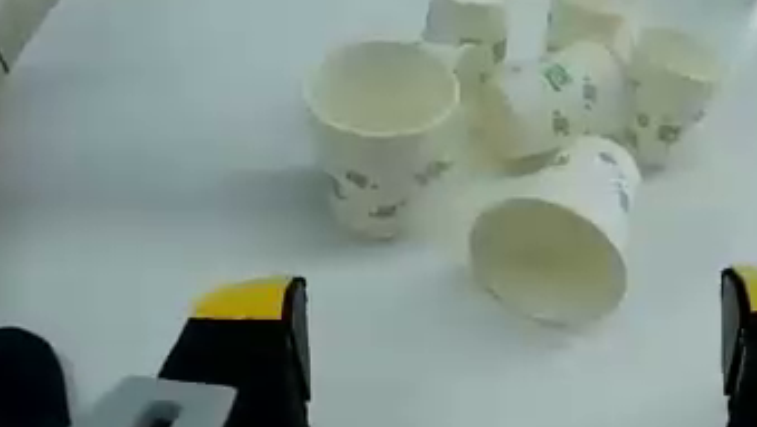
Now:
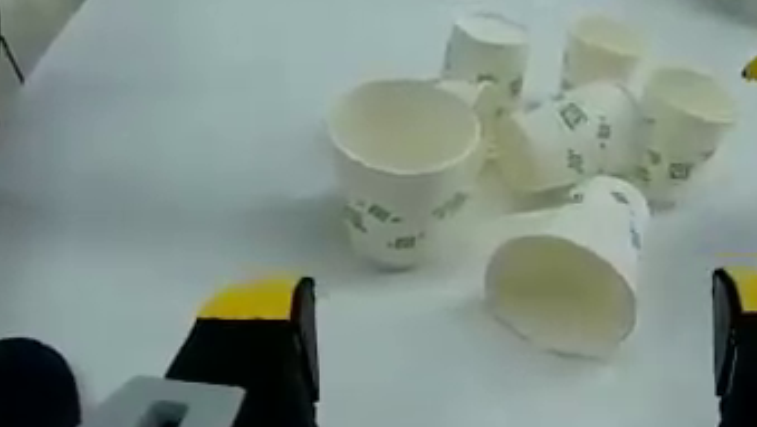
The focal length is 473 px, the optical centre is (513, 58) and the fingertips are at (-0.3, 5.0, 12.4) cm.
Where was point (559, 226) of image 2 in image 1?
[545, 190]
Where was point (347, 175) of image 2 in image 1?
[326, 143]
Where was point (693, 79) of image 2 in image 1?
[680, 39]
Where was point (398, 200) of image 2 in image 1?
[378, 166]
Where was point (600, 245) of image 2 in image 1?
[587, 208]
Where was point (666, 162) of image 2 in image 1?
[655, 123]
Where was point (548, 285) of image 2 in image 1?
[535, 250]
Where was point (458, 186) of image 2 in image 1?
[441, 153]
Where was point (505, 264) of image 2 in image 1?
[491, 230]
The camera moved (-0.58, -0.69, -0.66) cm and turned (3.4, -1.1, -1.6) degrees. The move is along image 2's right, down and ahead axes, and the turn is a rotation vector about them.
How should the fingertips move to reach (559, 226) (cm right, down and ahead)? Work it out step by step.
Same point in image 1: (545, 190)
Lens distortion: too large to triangulate
Estimated depth ≈ 20.0 cm
Right of the camera ≈ 2.1 cm
Down from the camera ≈ 7.5 cm
Offset = (right, down, depth) − fingertips = (2.1, 7.5, 20.0) − (-0.3, 5.0, 12.4) = (2.4, 2.5, 7.6) cm
Between the fingers? no
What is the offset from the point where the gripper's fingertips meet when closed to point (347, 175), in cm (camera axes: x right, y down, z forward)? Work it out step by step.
Same point in image 1: (326, 143)
Lens distortion: too large to triangulate
Estimated depth ≈ 19.7 cm
Right of the camera ≈ -7.4 cm
Down from the camera ≈ 5.2 cm
Offset = (right, down, depth) − fingertips = (-7.4, 5.2, 19.7) − (-0.3, 5.0, 12.4) = (-7.1, 0.2, 7.3) cm
Between the fingers? no
